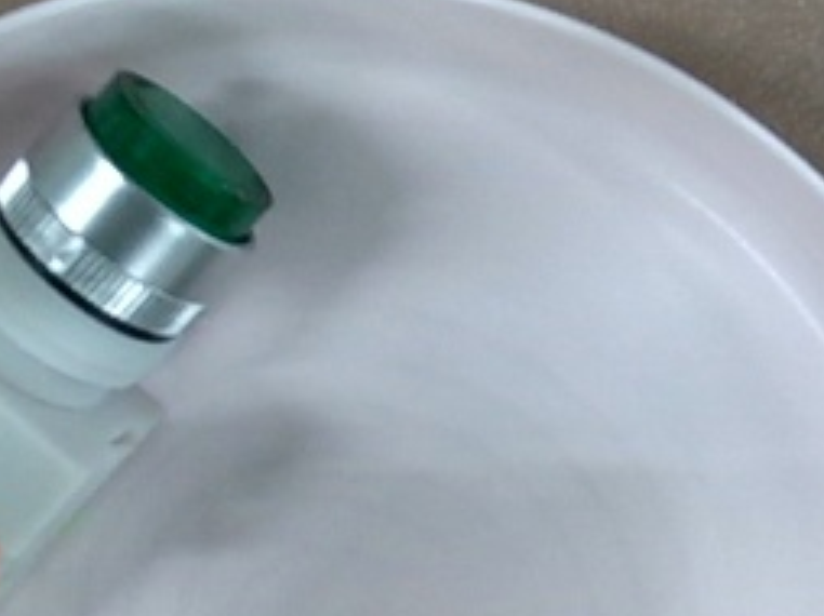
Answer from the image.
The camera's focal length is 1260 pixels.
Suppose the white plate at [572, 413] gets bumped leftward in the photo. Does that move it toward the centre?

yes

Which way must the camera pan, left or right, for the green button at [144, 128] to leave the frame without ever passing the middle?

right

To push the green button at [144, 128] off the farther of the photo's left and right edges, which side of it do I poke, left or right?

left

